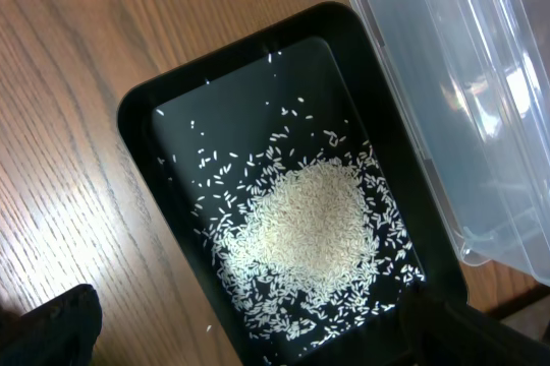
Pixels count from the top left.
### sideways + vertical offset from gripper axis to the black tray seen at 325,70
(A) left 6 centimetres / down 4 centimetres
(B) right 6 centimetres / down 4 centimetres
(C) left 6 centimetres / up 4 centimetres
(D) right 6 centimetres / up 4 centimetres
D

### How much more must the gripper move forward for its fingers to be level with the black tray seen at 325,70?
(A) 21 centimetres
(B) 38 centimetres
A

